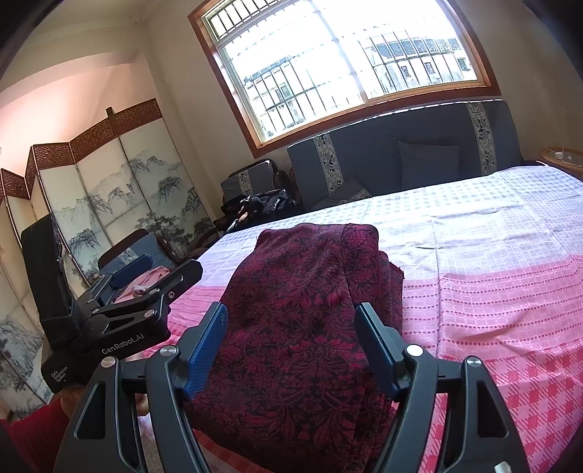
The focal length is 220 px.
distance camera to the surface at (302, 124): 169 cm
nearest to cam (the surface at (171, 136)|the surface at (291, 82)): the surface at (291, 82)
farther target (the surface at (164, 117), the surface at (433, 278)): the surface at (164, 117)
nearer item, the surface at (210, 210) vs the surface at (169, 173): the surface at (169, 173)
the surface at (164, 117)–the surface at (171, 136) distance: 27 cm
Euclidean the surface at (433, 278)–the surface at (169, 173): 241 cm
